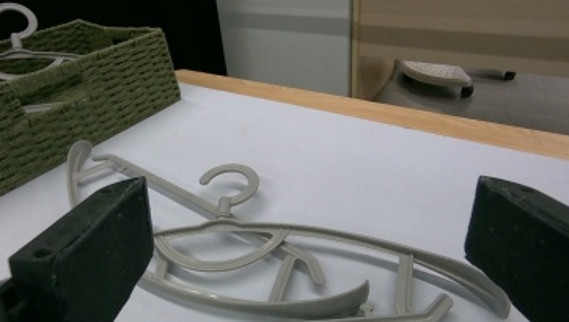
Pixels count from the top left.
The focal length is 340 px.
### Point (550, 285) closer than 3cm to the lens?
no

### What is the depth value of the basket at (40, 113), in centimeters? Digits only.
41.7

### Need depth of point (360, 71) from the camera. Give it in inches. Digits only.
62.8

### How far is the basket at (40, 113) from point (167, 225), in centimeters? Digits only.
23.7

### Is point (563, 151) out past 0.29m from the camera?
yes

